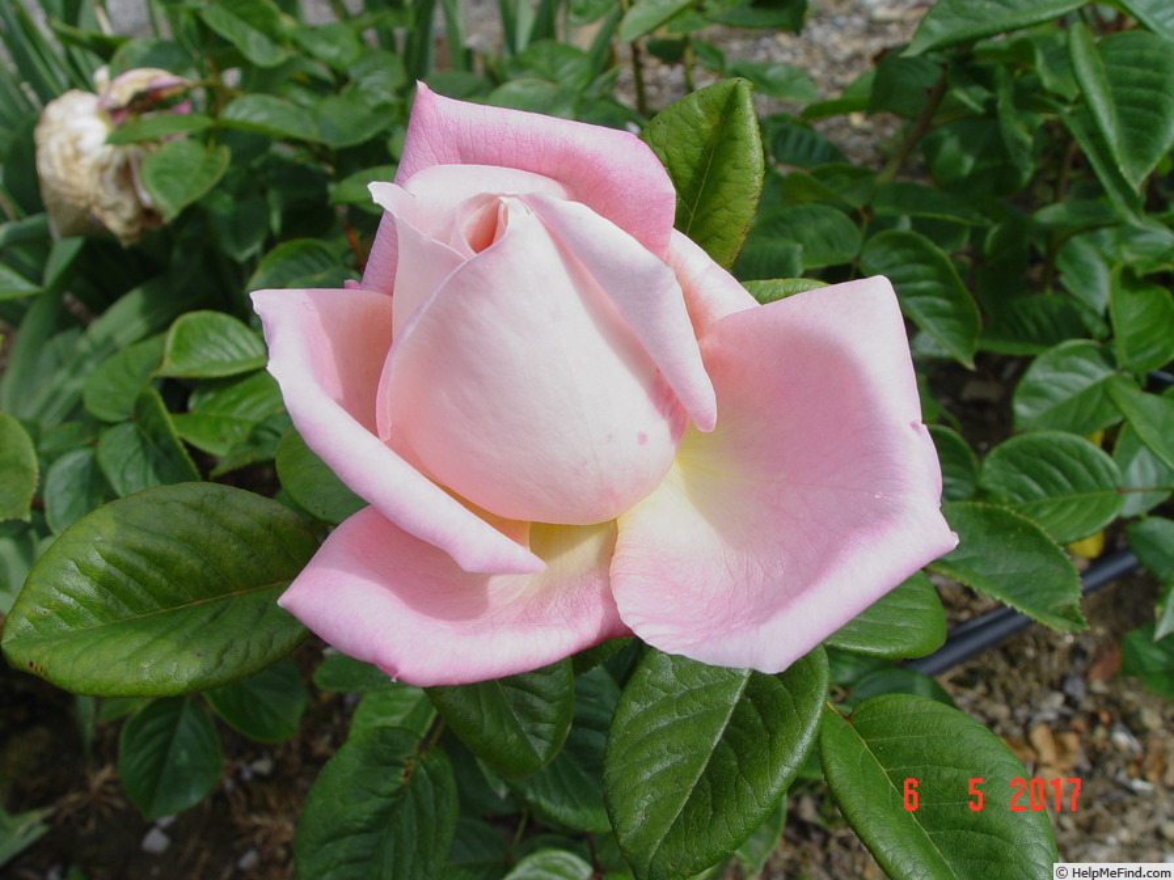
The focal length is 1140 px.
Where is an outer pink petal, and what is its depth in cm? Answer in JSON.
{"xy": [789, 486], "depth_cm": 18.4}
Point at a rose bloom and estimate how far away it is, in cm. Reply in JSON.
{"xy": [588, 421], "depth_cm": 17.3}
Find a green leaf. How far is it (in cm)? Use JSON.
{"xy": [712, 164], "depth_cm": 21.3}
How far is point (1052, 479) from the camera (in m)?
0.308
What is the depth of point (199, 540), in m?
0.206
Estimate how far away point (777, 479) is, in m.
0.187
